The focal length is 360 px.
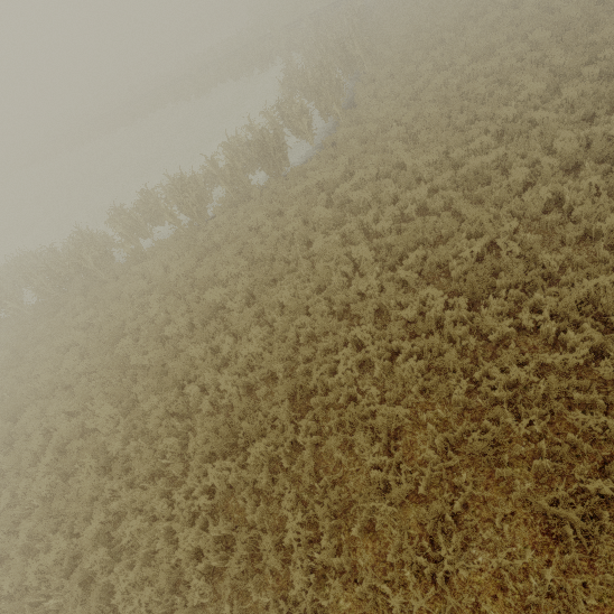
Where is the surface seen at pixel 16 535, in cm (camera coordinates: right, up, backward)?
(-747, -583, -916)

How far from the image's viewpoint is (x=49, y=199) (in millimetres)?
33274

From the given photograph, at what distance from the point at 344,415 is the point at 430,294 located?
3297mm

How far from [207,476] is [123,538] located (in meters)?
1.94

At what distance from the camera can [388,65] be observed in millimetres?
16766

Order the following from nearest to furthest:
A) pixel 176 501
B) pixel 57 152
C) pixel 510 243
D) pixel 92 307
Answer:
pixel 176 501
pixel 510 243
pixel 92 307
pixel 57 152

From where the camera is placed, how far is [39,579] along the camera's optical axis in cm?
794

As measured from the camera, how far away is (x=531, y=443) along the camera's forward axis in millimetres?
6060

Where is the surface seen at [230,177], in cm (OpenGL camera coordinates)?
(-323, 545, -1478)

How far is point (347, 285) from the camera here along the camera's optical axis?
9890mm

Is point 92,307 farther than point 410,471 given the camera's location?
Yes

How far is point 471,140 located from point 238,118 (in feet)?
60.0

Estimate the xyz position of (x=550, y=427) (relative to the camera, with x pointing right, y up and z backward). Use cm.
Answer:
(400, -197, -609)

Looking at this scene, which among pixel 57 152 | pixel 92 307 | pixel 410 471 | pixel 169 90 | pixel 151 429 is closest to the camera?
pixel 410 471

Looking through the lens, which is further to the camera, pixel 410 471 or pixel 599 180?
pixel 599 180

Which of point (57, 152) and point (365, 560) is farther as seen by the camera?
point (57, 152)

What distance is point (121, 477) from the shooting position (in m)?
8.61

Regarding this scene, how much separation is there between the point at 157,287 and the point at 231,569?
9060 millimetres

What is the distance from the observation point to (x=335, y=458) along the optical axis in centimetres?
698

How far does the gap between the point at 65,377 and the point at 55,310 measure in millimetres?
5628

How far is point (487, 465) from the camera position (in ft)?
19.8

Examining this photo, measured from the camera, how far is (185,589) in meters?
6.59

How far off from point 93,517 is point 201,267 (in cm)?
804
